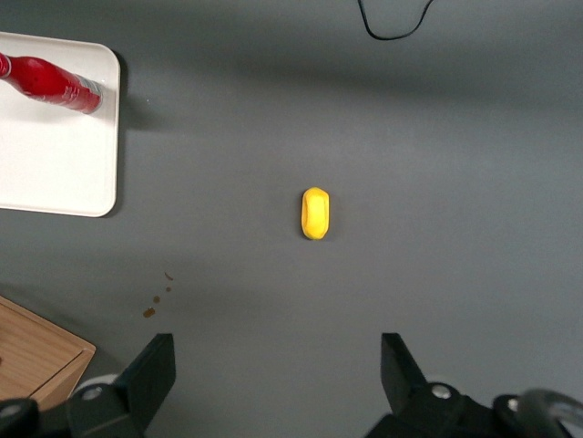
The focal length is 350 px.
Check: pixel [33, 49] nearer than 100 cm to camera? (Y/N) Y.
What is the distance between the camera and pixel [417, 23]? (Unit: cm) 55.1 cm.
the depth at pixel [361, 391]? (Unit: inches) 24.9 in.
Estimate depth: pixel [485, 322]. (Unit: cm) 62.4 cm.
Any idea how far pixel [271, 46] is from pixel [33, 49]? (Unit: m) 0.366 m.
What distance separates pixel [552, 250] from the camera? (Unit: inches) 24.1 in.
